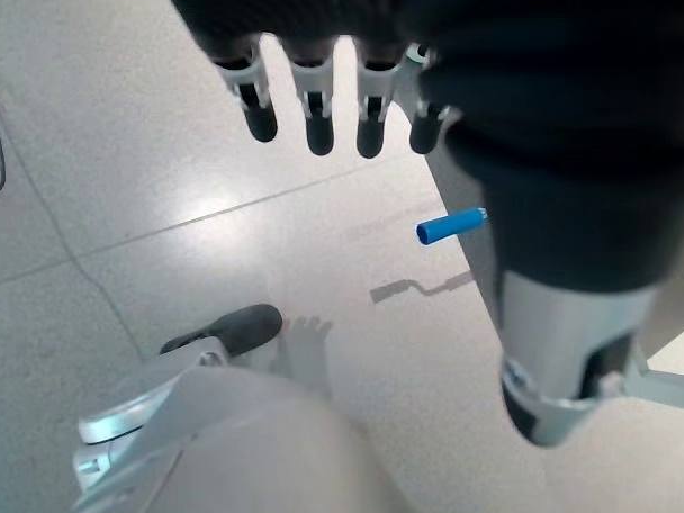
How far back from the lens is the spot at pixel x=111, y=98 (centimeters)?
roughly 59.6 centimeters

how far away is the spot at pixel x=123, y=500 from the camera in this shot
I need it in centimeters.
roughly 16.2 centimeters

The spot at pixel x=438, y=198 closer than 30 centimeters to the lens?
no

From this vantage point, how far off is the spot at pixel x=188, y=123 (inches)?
roughly 24.7 inches

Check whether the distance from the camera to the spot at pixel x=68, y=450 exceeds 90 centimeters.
no

